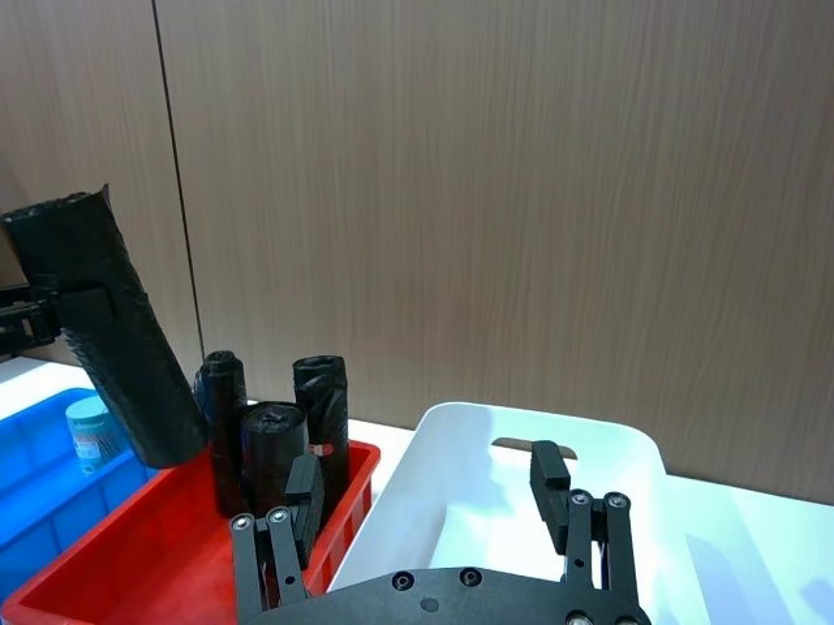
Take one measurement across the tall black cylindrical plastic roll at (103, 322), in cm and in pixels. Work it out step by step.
Physical size ≈ 16.0 cm
Endpoints: (50, 202), (166, 465)
Size in the image = √((166 − 50)² + (465 − 202)²) = 287 px
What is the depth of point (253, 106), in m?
0.59
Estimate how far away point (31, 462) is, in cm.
54.9
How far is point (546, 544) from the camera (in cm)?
45.0
